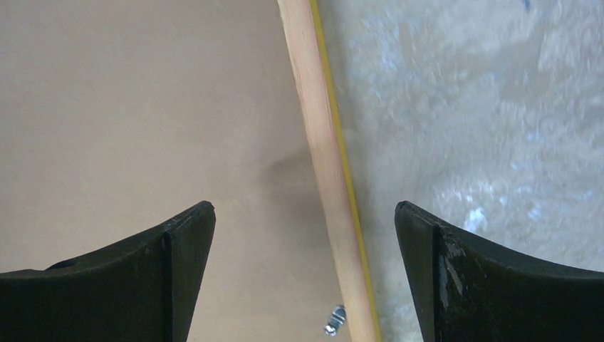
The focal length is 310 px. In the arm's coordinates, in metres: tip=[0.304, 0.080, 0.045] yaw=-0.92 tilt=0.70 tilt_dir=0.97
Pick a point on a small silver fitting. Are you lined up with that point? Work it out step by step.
Small silver fitting: pixel (336, 320)
Spot straight below the gripper: (316, 193)
Gap right in the image ≈ 0.013 m
Gap up in the image ≈ -0.083 m
Image right, in the arm's axes = (cos(yaw), sin(yaw)) = (cos(-0.92), sin(-0.92)) = (0.606, -0.796)
Image up, in the arm's axes = (-sin(yaw), cos(yaw)) = (0.796, 0.606)
Move = gap right · image right + gap up · image up = 0.013 · (0.606, -0.796) + (-0.083) · (0.796, 0.606) = (-0.058, -0.061) m
New position = tip + move = (0.304, 0.080) + (-0.058, -0.061) = (0.246, 0.019) m
Length of the move = √((-0.058)² + (-0.061)²) = 0.084 m
Lined up (within 0.02 m)? 0.084 ≥ 0.02, so no
